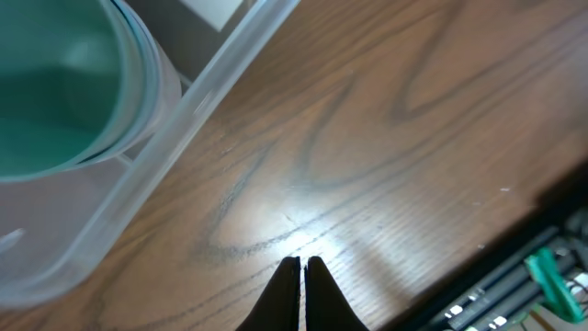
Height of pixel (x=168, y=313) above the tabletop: 0.0 cm
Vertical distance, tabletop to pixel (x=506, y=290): 1.9 cm
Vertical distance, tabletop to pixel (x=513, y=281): 1.9 cm
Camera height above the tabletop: 23.1 cm
